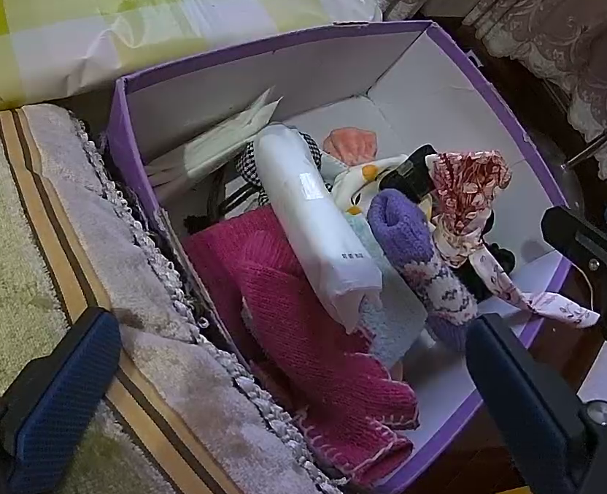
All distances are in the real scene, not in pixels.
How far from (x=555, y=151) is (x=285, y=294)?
1.780 meters

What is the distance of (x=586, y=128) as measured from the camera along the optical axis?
161.0 centimetres

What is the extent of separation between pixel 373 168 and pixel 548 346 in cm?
131.3

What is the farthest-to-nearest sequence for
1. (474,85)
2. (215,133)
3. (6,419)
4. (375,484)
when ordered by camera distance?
(474,85)
(215,133)
(375,484)
(6,419)

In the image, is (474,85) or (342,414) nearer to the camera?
(342,414)

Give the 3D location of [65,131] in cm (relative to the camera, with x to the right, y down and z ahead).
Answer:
(-10.9, -4.9, 18.0)

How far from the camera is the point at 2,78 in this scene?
0.578 feet

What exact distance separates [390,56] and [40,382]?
15.18 inches

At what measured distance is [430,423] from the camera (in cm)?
24.1

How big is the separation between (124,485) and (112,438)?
0.012 m

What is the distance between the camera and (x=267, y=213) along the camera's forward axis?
0.258 metres

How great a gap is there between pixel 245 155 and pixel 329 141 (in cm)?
9.0

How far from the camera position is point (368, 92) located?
1.440 feet

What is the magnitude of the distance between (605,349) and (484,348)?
167.1cm

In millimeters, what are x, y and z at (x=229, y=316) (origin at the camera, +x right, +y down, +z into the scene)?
(-38, 37, 233)

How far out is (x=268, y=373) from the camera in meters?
0.220

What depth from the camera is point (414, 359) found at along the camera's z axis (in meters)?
0.331

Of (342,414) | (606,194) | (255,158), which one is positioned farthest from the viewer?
(606,194)

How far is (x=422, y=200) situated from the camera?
1.026 ft

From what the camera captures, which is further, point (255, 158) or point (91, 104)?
point (255, 158)

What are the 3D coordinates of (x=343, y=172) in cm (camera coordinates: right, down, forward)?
(2.7, -5.0, 30.6)

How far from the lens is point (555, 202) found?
1.168 ft

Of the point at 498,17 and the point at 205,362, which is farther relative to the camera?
the point at 498,17
